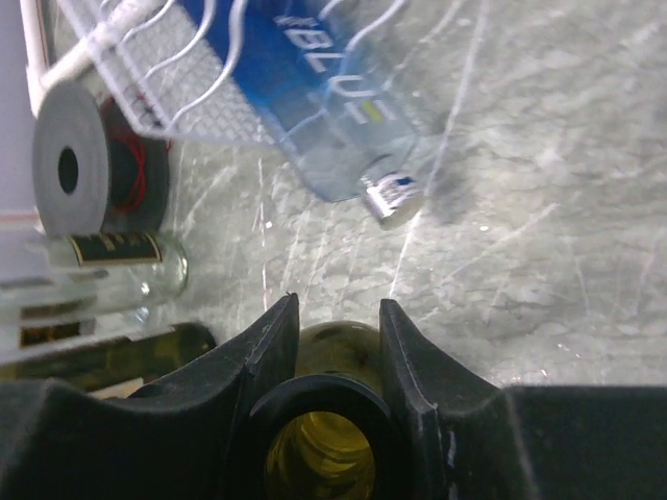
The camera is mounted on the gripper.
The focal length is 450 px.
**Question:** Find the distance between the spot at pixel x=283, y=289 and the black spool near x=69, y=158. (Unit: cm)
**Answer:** Estimated: 32.6 cm.

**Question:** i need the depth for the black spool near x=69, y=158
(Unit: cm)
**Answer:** Somewhere near 54.1 cm.

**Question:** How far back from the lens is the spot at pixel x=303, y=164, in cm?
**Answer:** I'd estimate 29.3 cm.

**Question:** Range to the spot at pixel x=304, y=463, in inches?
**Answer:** Its depth is about 3.7 in.

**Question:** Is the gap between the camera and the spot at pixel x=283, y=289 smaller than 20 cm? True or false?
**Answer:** False

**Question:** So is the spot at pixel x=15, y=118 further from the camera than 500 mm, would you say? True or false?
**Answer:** True

